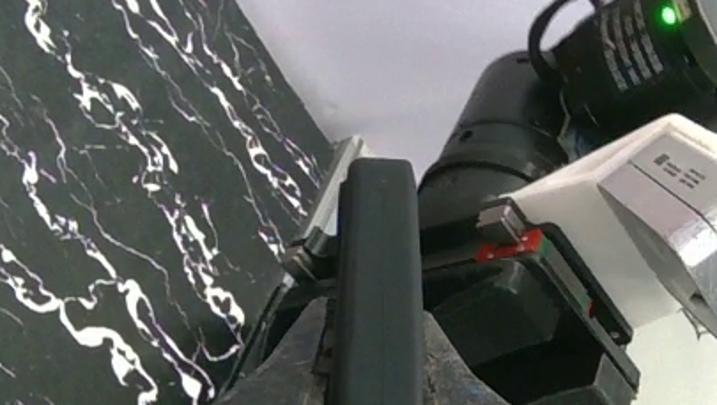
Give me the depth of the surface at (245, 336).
591 mm.

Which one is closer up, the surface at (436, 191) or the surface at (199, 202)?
The surface at (436, 191).

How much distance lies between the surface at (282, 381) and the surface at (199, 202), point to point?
510 mm.

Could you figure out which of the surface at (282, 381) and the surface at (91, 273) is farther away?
The surface at (91, 273).

